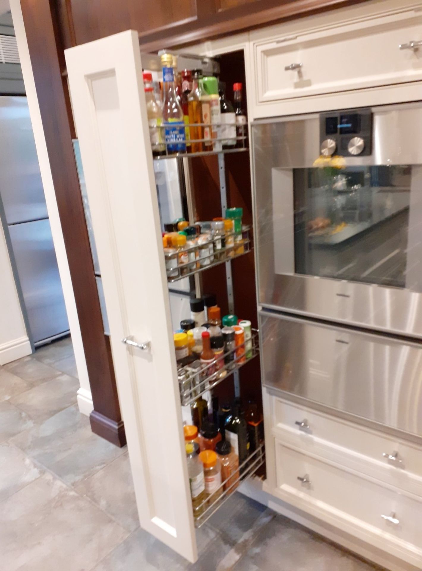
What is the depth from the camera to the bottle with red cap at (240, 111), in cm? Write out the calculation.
Edges: (238, 82), (243, 148)
True span across the line of sight ≈ 20.6 cm
Span in pixels = √((243 − 238)² + (148 − 82)²) = 66 px
Focal length ≈ 430 px
Distance from the camera = focal length × true span ÷ span in pixels = 430 × 20.6 ÷ 66 = 134.2 cm
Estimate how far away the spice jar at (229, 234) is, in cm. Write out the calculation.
Edges: (228, 218), (230, 253)
True span across the line of sight ≈ 10.9 cm
Span in pixels = √((230 − 228)² + (253 − 218)²) = 35 px
Distance from the camera = focal length × true span ÷ span in pixels = 430 × 10.9 ÷ 35 = 133.9 cm
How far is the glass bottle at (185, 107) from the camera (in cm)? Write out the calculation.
Edges: (188, 70), (187, 150)
True span across the line of sight ≈ 22.6 cm
Span in pixels = √((188 − 187)² + (150 − 70)²) = 80 px
Distance from the camera = focal length × true span ÷ span in pixels = 430 × 22.6 ÷ 80 = 121.5 cm
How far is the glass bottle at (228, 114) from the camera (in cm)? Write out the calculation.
Edges: (224, 83), (227, 147)
True span across the line of sight ≈ 19.2 cm
Span in pixels = √((227 − 224)² + (147 − 83)²) = 64 px
Distance from the camera = focal length × true span ÷ span in pixels = 430 × 19.2 ÷ 64 = 129.0 cm
